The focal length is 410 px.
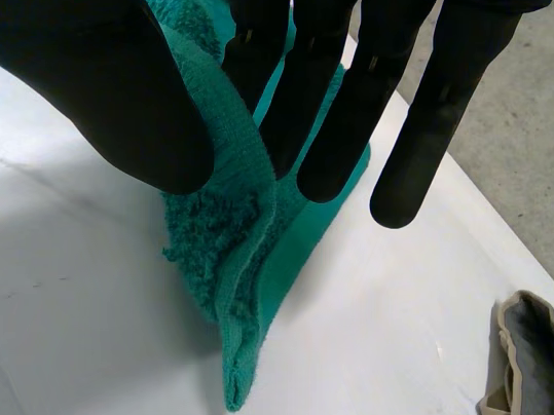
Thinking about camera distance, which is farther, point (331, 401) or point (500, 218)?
point (500, 218)

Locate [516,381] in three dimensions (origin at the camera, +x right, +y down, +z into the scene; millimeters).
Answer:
(132, 96, 224)

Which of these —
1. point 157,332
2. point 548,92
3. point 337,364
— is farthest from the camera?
point 548,92

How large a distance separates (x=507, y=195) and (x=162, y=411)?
0.566 meters

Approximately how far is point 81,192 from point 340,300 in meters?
0.126

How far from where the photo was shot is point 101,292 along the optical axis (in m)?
0.125

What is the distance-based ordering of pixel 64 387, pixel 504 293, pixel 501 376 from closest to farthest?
pixel 64 387 < pixel 501 376 < pixel 504 293

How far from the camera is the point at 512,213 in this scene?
22.17 inches

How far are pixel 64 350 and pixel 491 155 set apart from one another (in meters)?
0.560

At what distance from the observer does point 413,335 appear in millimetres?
220

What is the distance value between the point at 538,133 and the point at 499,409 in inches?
16.23

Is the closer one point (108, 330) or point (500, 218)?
point (108, 330)

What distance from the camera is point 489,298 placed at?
1.067 ft

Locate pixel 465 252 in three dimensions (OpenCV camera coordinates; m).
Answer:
(0.163, 0.039, 0.353)

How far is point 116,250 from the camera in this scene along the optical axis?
13.6 cm

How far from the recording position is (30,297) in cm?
11.1

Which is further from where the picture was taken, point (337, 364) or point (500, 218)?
point (500, 218)

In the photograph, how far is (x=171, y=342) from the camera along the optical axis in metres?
0.130

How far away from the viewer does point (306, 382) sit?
0.514 ft

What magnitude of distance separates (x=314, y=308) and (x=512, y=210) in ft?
1.607

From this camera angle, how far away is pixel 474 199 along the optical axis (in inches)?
19.40

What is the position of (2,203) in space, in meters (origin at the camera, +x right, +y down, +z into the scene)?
(-0.084, -0.001, 0.120)

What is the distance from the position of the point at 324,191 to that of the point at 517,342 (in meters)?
0.211
